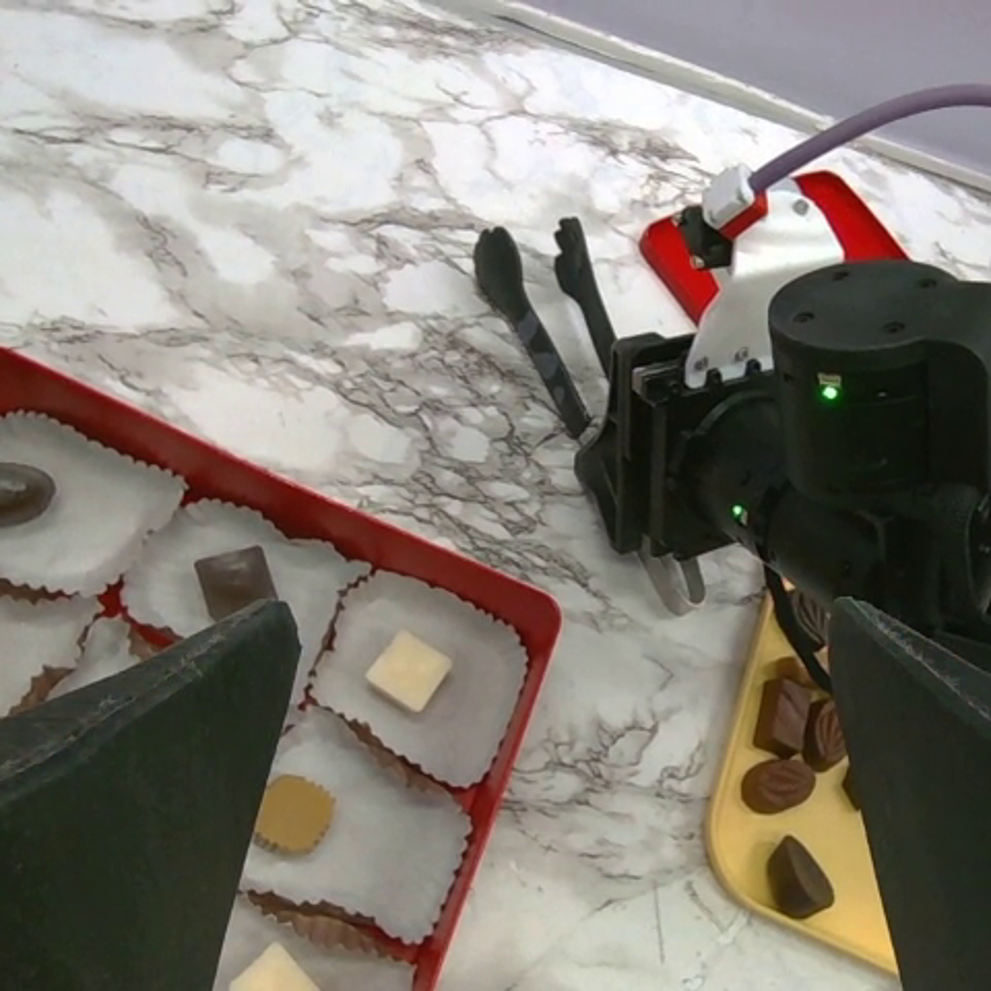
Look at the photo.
**Question:** With the camera turning leftward, would whatever is at the centre of the current view leave the shot earlier or later than the tan round?
**Answer:** earlier

**Question:** Swinging the camera left or right: which one points it more away from the tan round?
**Answer:** right

